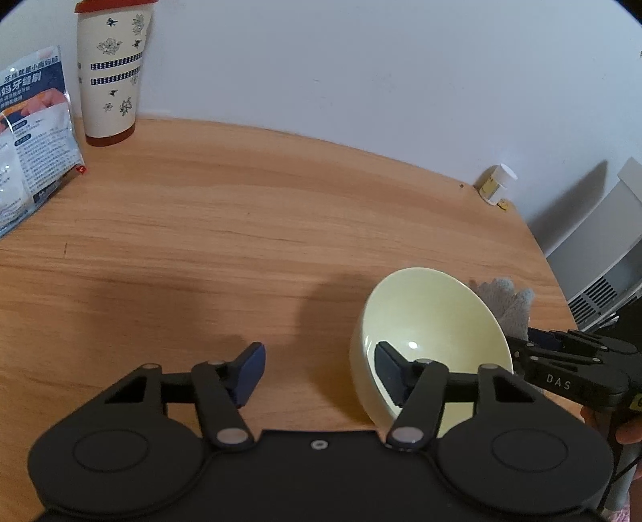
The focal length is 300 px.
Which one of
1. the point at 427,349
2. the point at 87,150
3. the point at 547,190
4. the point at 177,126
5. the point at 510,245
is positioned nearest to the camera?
the point at 427,349

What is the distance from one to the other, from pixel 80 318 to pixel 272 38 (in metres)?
0.327

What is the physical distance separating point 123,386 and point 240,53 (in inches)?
13.44

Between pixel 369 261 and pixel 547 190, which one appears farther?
pixel 547 190

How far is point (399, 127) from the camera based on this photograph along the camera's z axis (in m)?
0.368

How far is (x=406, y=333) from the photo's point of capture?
0.207m

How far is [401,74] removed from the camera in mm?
302

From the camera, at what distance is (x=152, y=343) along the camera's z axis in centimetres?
16.7

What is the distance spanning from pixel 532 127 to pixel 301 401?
51.3 cm

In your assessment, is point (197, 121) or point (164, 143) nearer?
point (164, 143)

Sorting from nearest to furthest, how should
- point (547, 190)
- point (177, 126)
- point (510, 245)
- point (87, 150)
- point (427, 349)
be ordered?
point (427, 349) < point (87, 150) < point (177, 126) < point (510, 245) < point (547, 190)

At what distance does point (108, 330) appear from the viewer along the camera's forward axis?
159mm

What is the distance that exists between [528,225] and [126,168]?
2.434 feet

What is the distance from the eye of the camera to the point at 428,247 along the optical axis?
31.5cm

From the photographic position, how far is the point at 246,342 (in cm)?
19.2

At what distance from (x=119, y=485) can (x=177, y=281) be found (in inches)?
7.20

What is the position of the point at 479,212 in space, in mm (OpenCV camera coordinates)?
(252, -91, 413)

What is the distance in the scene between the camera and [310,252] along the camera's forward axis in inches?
10.10

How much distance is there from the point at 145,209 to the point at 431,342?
258 millimetres

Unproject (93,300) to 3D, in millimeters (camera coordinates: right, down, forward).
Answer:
(-158, 21, 165)

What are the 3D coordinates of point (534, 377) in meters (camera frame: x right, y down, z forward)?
(0.157, 0.077, 0.163)

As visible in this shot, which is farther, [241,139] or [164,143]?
[241,139]

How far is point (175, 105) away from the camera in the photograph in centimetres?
29.9
